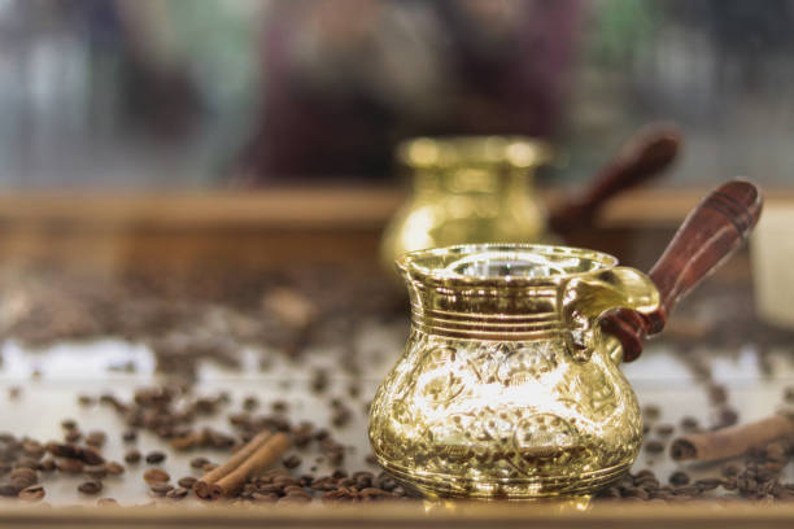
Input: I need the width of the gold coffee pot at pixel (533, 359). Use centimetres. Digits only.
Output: 8.7
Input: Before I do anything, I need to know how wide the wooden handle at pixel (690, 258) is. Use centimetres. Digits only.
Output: 1.7
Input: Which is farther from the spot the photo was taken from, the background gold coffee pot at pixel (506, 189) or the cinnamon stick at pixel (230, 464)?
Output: background gold coffee pot
